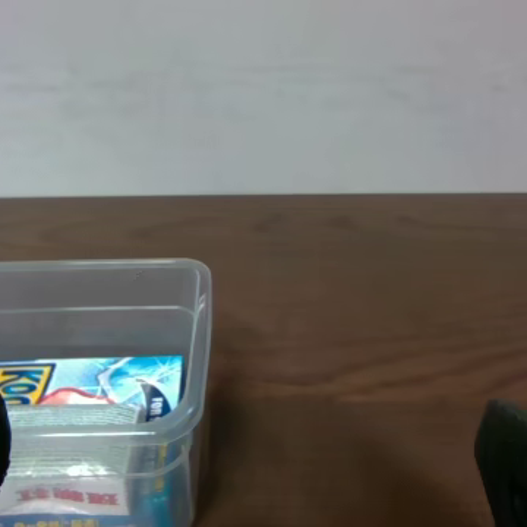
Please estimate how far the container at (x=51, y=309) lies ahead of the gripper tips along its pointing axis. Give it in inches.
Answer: 7.4in.
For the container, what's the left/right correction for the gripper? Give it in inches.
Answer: 4.8in left.
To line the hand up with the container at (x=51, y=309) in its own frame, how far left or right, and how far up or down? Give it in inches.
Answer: 4.8in left / 3.2in down.
